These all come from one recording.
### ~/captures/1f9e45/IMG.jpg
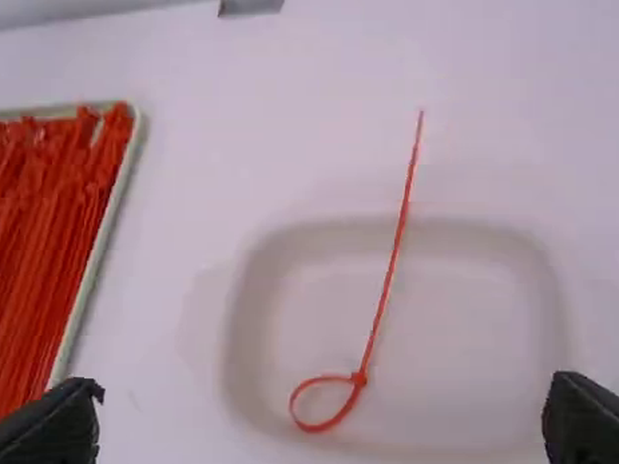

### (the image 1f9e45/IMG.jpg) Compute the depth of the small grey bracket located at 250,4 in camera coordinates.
19.6 inches

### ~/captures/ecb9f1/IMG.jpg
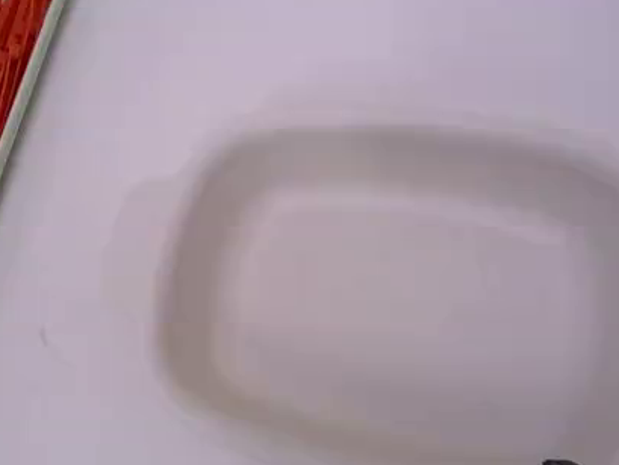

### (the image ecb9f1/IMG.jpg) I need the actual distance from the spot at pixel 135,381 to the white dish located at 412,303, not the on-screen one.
5.2 inches

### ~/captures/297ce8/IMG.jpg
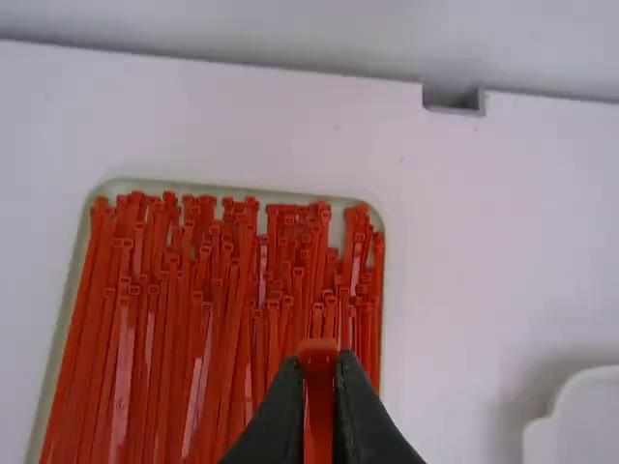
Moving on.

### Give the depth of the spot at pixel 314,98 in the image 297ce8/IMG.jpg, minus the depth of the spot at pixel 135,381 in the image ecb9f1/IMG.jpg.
4.1 inches

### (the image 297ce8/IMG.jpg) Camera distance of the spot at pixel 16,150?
13.3 inches

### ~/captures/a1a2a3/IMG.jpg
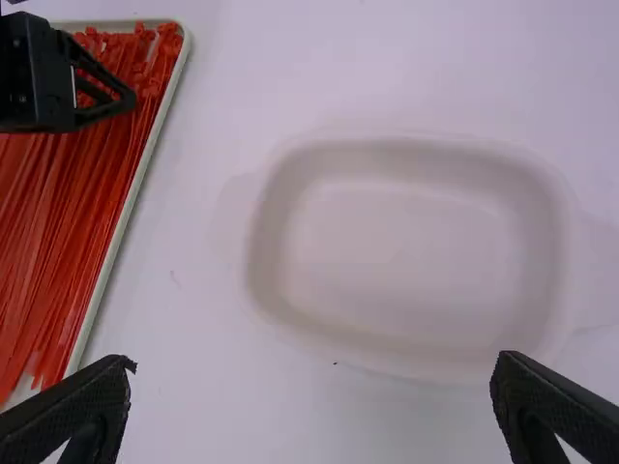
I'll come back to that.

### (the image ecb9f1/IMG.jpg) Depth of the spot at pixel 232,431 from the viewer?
8.5 inches

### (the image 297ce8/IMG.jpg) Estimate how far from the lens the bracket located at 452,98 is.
15.5 inches

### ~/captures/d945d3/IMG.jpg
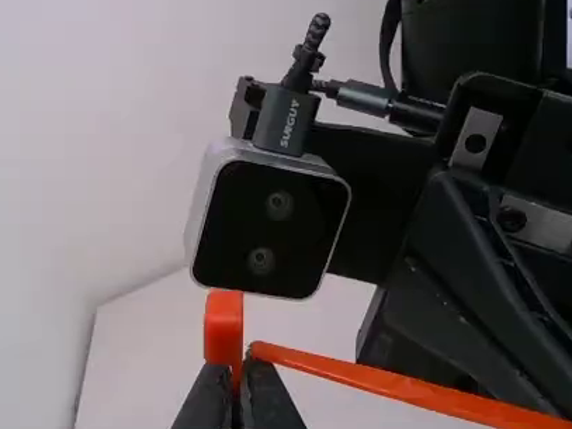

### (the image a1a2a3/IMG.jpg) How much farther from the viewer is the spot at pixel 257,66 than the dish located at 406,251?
3.2 inches

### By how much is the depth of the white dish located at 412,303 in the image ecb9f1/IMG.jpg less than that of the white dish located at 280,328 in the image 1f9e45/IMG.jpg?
2.8 inches

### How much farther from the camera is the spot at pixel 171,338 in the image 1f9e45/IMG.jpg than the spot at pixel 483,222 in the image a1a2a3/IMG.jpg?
3.9 inches

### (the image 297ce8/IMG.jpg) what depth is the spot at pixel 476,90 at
15.5 inches

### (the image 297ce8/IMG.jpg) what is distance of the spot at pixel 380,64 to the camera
15.3 inches

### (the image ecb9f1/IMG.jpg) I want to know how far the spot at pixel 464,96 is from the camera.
11.7 inches

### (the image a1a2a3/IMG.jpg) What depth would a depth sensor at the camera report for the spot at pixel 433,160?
9.9 inches

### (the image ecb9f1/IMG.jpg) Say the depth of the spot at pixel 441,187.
10.7 inches

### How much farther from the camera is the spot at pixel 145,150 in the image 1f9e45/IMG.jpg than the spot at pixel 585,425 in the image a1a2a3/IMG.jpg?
14.7 inches

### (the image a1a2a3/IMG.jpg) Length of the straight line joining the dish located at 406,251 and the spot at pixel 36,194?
12.8 inches

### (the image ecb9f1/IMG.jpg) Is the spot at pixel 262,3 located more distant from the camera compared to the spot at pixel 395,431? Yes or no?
yes

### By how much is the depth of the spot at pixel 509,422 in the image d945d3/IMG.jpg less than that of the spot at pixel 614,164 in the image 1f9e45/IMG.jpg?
9.0 inches

